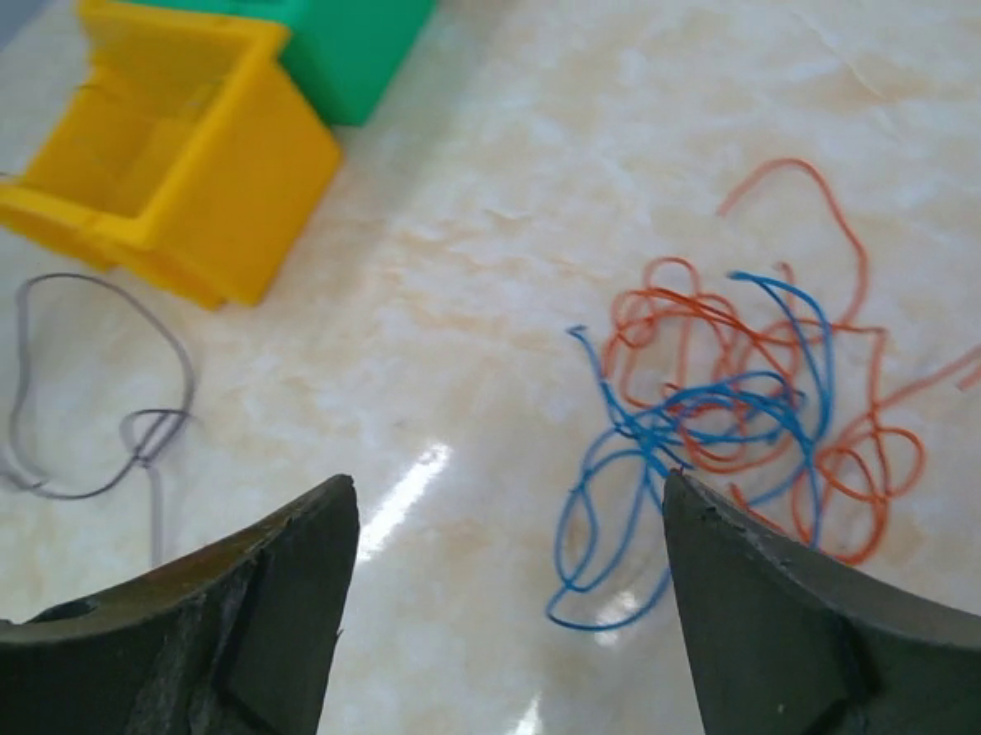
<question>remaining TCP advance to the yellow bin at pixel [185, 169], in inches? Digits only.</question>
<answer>6.6</answer>
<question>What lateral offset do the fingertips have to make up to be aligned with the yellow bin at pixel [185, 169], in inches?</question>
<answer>left 5.5</answer>
